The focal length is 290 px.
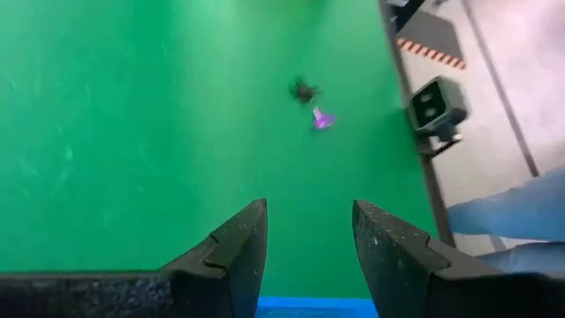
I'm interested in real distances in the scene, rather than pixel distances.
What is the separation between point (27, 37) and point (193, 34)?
0.128m

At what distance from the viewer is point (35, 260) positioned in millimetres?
168

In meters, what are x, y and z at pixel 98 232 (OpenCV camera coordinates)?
(-0.121, 0.046, 0.183)

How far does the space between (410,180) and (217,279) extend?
269 mm

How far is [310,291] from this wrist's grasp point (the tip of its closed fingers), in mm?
126

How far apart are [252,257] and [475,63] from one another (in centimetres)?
260.7

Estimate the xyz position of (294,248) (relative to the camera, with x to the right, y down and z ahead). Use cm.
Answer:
(0.7, 6.7, 21.9)

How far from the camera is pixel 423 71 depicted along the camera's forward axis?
1874 mm

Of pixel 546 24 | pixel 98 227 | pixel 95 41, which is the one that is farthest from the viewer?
pixel 546 24

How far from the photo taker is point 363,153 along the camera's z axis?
27.9 centimetres

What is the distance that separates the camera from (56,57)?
223 millimetres

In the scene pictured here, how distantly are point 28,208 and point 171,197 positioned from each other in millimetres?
84

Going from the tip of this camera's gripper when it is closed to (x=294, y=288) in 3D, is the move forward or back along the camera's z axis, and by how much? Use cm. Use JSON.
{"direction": "forward", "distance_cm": 9.8}

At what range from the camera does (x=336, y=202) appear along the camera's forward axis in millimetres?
247

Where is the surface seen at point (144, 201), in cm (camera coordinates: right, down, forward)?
(-9.8, 2.8, 19.9)

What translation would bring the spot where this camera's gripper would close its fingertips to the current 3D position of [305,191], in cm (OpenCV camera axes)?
(0.7, 0.6, 13.2)

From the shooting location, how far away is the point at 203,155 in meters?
0.227

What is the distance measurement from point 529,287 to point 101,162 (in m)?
0.231

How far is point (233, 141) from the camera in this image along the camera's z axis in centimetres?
24.0

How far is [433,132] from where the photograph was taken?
295 mm

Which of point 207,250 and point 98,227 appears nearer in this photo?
point 207,250

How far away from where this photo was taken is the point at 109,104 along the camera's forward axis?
220 millimetres

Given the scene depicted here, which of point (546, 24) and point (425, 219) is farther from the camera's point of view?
point (546, 24)

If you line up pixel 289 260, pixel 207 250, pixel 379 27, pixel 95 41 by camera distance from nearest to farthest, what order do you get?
pixel 207 250, pixel 289 260, pixel 95 41, pixel 379 27

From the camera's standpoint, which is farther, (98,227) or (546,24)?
(546,24)

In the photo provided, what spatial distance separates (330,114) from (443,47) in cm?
228.6

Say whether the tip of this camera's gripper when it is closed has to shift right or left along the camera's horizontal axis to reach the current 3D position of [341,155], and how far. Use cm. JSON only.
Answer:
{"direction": "right", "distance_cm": 4.3}
